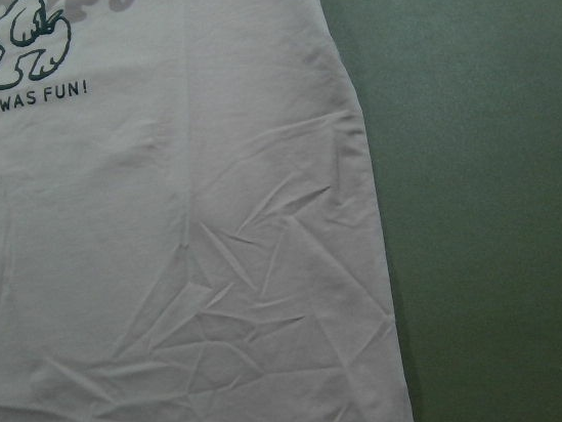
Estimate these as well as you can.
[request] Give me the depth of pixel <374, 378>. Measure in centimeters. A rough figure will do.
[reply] Somewhere near 24cm.
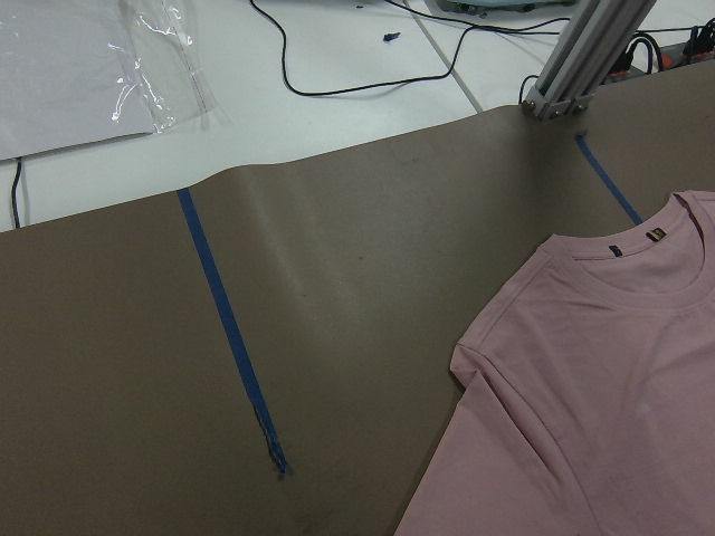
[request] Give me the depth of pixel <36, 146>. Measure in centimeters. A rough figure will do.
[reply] Somewhere near 58cm.
